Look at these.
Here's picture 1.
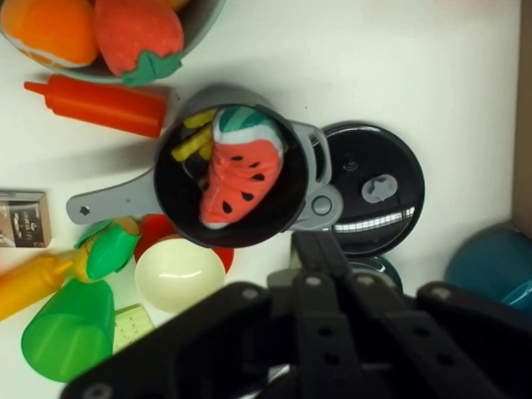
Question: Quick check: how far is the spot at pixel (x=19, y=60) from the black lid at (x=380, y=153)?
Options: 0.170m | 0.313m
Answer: 0.313m

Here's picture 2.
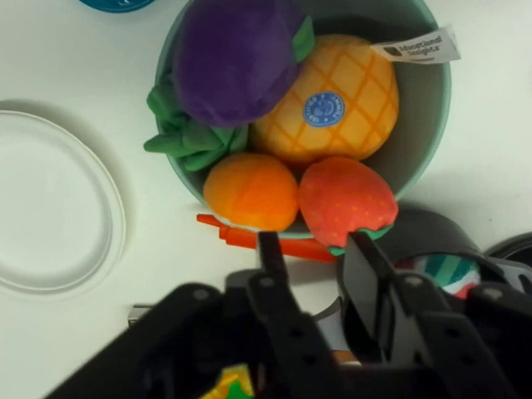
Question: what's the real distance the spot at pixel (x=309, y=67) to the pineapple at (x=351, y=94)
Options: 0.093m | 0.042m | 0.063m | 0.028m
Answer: 0.028m

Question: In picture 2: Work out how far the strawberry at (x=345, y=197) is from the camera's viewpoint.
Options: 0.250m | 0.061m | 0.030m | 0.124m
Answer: 0.250m

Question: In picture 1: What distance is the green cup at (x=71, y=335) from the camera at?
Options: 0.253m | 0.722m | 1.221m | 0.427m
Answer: 0.427m

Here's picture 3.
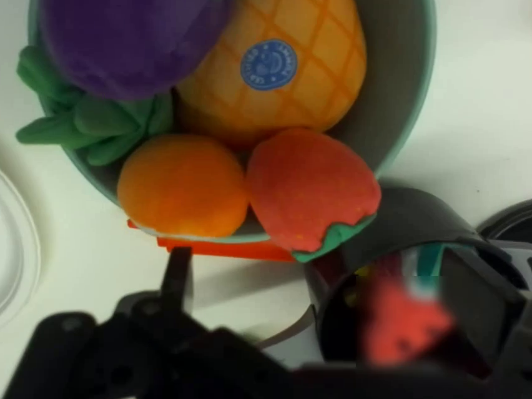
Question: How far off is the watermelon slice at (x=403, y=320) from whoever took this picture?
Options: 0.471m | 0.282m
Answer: 0.282m

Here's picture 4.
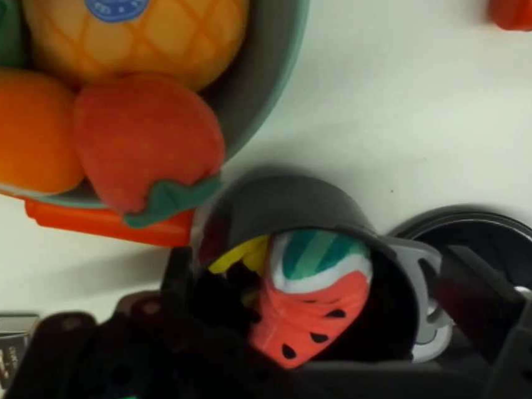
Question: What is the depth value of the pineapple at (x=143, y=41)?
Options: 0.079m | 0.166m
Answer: 0.166m

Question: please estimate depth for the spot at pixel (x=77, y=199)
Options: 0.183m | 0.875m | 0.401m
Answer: 0.183m

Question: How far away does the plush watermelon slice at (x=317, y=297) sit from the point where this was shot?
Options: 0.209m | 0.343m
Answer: 0.209m

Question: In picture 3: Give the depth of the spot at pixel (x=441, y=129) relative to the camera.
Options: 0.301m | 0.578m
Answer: 0.301m

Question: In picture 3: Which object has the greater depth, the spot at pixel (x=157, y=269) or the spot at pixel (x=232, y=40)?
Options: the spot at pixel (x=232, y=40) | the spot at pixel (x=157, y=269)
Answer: the spot at pixel (x=157, y=269)

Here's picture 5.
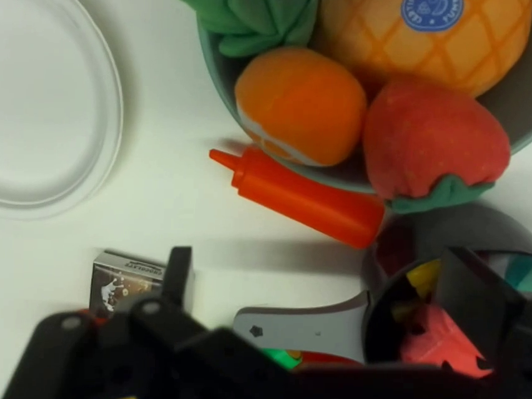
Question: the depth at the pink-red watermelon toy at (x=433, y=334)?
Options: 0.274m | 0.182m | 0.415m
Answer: 0.274m

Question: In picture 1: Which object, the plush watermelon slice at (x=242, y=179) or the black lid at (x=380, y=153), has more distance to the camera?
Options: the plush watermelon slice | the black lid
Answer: the black lid

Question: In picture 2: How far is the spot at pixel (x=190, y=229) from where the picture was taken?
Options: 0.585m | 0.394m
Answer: 0.394m

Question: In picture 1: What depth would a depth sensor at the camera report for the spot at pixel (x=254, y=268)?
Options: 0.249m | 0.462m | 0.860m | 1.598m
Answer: 0.462m

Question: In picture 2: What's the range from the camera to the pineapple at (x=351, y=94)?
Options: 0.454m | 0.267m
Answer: 0.267m

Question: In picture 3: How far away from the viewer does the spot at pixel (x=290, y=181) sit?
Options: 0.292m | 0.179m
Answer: 0.179m

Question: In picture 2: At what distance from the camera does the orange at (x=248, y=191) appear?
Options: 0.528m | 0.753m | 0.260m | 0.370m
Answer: 0.260m

